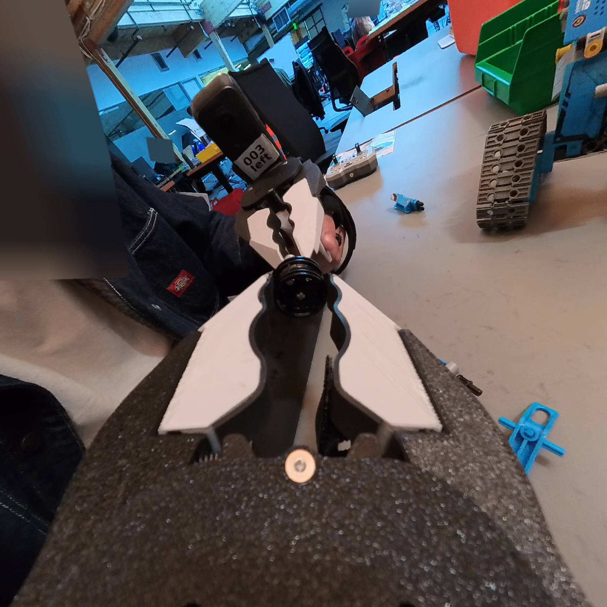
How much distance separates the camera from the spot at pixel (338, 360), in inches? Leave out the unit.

3.2

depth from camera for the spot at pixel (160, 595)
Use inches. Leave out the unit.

1.5

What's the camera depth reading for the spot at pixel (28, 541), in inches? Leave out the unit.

7.9

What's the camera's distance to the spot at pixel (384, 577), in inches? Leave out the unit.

1.5

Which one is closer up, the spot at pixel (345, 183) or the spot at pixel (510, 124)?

spot at pixel (510, 124)

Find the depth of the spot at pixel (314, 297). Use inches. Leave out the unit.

5.6

